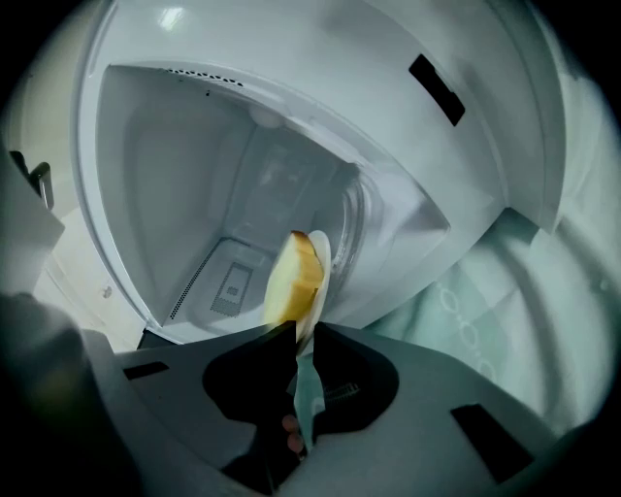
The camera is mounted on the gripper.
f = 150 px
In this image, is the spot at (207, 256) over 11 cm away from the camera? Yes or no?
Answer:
Yes.
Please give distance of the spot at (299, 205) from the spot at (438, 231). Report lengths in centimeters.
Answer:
It comes to 28.4 cm.
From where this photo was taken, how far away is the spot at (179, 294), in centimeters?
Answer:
Roughly 19.4 cm from the viewpoint.
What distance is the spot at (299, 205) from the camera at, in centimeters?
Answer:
Maybe 31.7 cm.
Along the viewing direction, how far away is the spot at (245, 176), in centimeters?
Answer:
Maybe 27.1 cm.
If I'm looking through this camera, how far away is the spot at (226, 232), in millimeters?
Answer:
About 341 mm.
